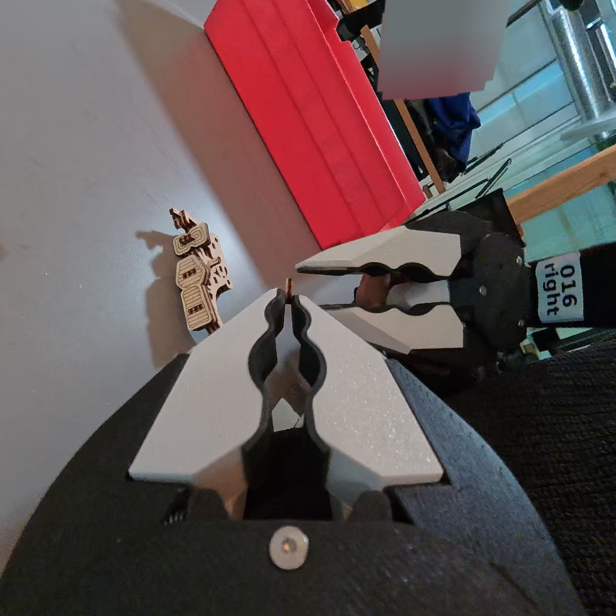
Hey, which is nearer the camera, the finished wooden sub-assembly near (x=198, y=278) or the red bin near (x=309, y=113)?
The finished wooden sub-assembly
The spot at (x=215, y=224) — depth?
About 0.240 metres
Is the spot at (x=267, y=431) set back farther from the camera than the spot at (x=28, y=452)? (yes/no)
No
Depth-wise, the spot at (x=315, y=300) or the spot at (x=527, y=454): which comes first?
The spot at (x=527, y=454)
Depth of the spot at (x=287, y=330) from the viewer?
About 0.260 metres
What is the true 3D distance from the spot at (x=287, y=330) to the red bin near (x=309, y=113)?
About 0.221 metres
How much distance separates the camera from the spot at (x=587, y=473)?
About 0.154 metres
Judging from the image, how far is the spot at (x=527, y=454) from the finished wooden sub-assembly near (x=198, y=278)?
About 0.201 metres
